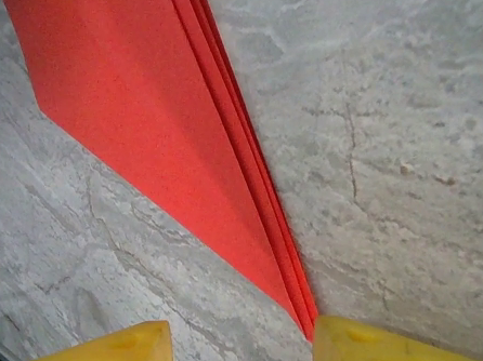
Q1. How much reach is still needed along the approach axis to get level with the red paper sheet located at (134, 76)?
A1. 59 millimeters

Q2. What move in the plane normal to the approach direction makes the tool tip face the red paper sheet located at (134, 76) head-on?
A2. left: 32 millimeters / up: 46 millimeters

